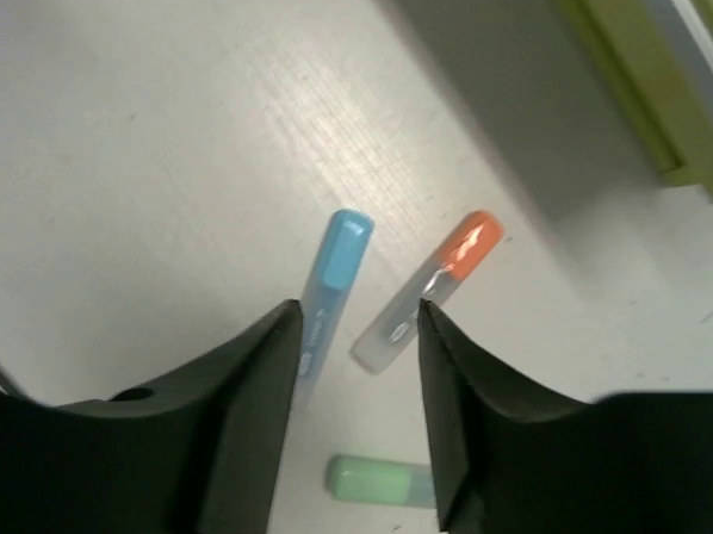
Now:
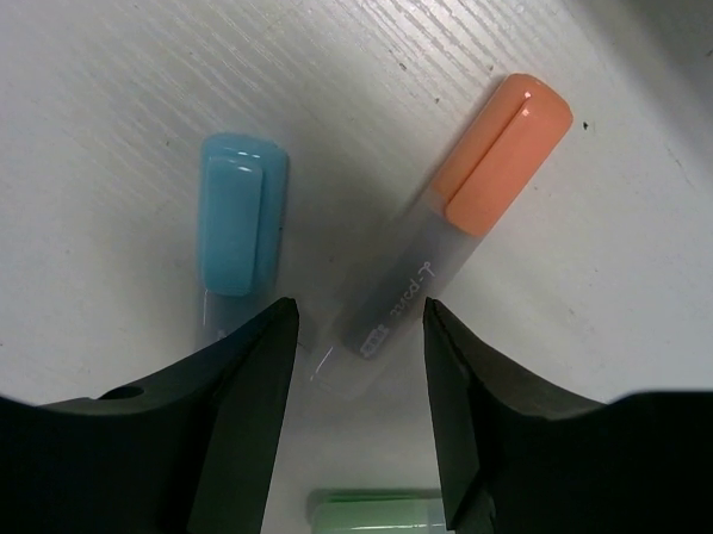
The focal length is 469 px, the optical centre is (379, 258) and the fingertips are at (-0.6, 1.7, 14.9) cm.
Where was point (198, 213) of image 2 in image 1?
[326, 244]
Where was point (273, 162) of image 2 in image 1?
[368, 227]
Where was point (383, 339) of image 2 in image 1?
[404, 331]
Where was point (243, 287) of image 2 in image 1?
[343, 283]
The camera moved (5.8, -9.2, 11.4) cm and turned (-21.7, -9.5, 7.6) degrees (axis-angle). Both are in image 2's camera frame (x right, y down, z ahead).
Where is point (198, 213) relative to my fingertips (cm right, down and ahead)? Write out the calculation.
Match in image 1: (326, 244)
Lens distortion: small
Corrected for the turn = (326, 244) rotated by (21.7, 9.5, -7.6) degrees = (389, 58)
Shift in x = 389 - 198 = 191 px
Pixels from centre = 389 - 379 = 10 px
Depth = (focal length * move right - pixels from centre * move ahead) / shift = (469 * 5.8 - 10 * 11.4) / 191 = (2720.2 - 114) / 191 = 2606.2 / 191 = 13.6 cm
Right of the camera = (x - centre x) * depth / focal length = (198 - 379) * 13.6 / 469 = -5.2 cm
Down from the camera = (y - centre y) * depth / focal length = (213 - 258) * 13.6 / 469 = -1.3 cm
Offset = (right, down, depth) - fingertips = (-5.2, -1.3, 13.6) - (-0.6, 1.7, 14.9) = (-4.6, -3.0, -1.3) cm
Between the fingers? no
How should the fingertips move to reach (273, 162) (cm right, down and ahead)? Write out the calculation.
Match in image 1: (368, 227)
Lens distortion: small
Corrected for the turn = (368, 227) rotated by (21.7, 9.5, -7.6) degrees = (433, 30)
Shift in x = 433 - 273 = 160 px
Pixels from centre = 433 - 379 = 54 px
Depth = (focal length * move right - pixels from centre * move ahead) / shift = (469 * 5.8 - 54 * 11.4) / 160 = (2720.2 - 615.6) / 160 = 2104.6 / 160 = 13.2 cm
Right of the camera = (x - centre x) * depth / focal length = (273 - 379) * 13.2 / 469 = -3.0 cm
Down from the camera = (y - centre y) * depth / focal length = (162 - 258) * 13.2 / 469 = -2.7 cm
Offset = (right, down, depth) - fingertips = (-3.0, -2.7, 13.2) - (-0.6, 1.7, 14.9) = (-2.4, -4.4, -1.7) cm
Between the fingers? no
